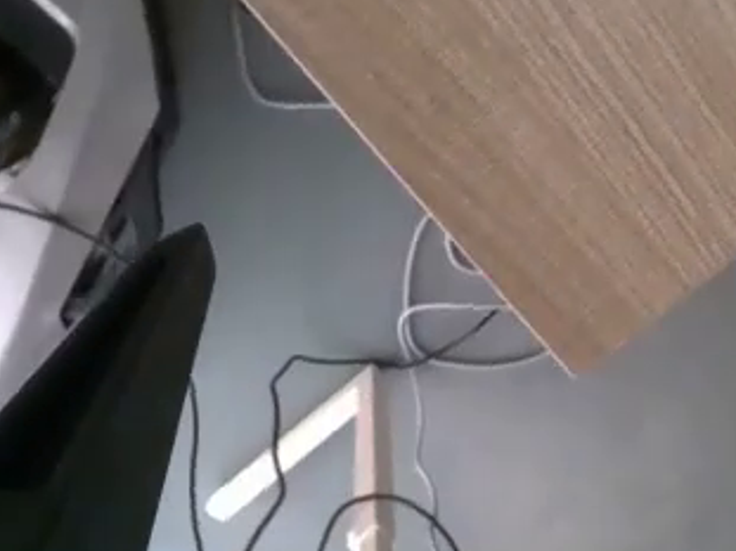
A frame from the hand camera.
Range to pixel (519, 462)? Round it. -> 115 cm
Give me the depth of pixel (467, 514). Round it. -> 120 cm
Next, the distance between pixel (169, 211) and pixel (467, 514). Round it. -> 63 cm
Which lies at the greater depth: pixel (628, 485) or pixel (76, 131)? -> pixel (628, 485)
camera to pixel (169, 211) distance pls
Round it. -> 102 cm
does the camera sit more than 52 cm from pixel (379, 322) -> yes
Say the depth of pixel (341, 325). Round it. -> 108 cm
